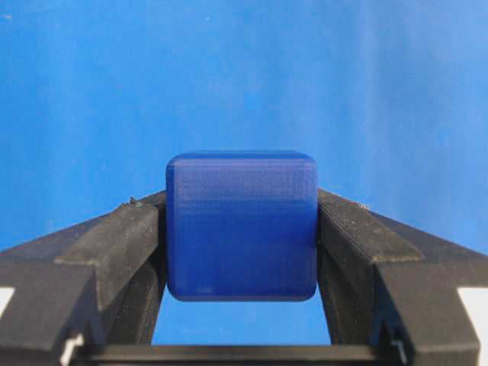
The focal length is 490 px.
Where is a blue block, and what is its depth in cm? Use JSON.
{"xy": [240, 224], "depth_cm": 13.5}
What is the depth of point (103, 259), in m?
0.101
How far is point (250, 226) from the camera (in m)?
0.135
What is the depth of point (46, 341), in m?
0.086
